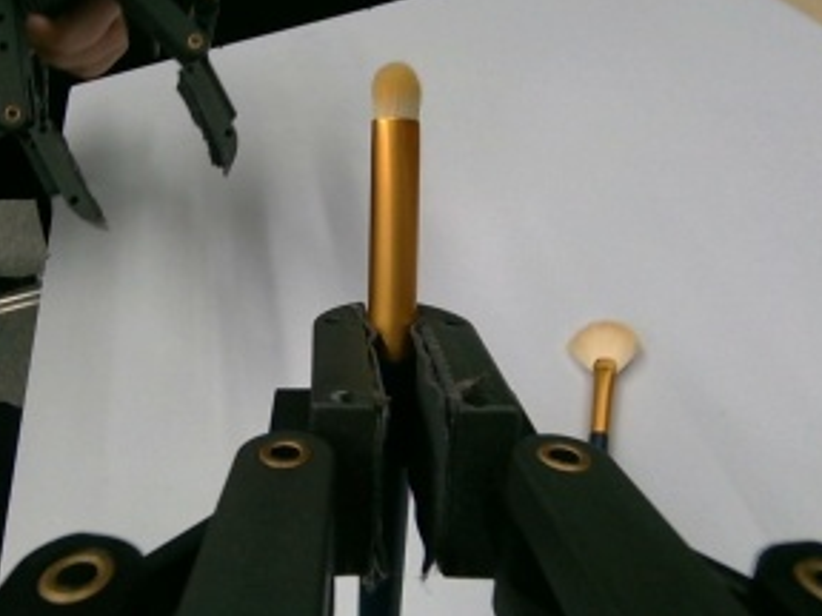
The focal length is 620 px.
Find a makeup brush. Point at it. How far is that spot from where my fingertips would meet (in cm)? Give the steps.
Where the fingertips would meet: at (373, 344), depth ~ 11.2 cm
Makeup brush: at (395, 86), depth ~ 9.2 cm
Ahead = object depth - fingertip depth = 9.2 - 11.2 = -2.0 cm
Right of the fingertips ~ 0.2 cm
Down from the fingertips ~ -3.9 cm
Distance = sqrt(ahead**2 + right**2 + down**2) = sqrt((-2.0)**2 + 0.2**2 + (-3.9)**2) = 4.4 cm
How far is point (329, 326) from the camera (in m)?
0.100
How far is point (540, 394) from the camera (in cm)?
26.0
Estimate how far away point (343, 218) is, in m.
0.356
